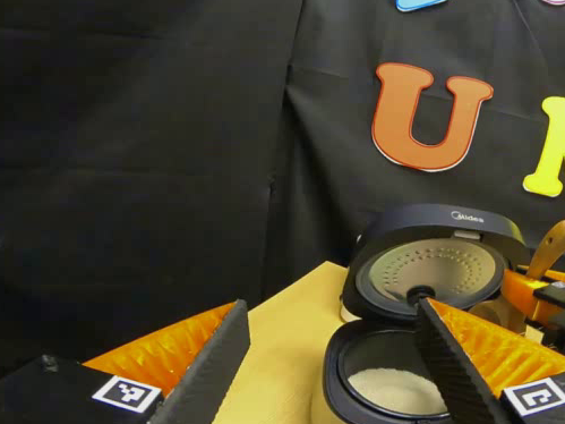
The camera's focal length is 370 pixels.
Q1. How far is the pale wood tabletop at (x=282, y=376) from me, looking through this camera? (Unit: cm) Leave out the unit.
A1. 50.9

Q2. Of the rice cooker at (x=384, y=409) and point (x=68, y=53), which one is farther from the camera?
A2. point (x=68, y=53)

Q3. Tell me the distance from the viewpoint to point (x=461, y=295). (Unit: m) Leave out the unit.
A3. 0.442

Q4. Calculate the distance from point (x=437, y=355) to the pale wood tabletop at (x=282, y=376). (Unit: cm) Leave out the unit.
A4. 45.4

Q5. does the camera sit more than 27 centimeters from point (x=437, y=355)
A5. No.

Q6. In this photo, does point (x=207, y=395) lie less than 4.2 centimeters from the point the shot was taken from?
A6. No.

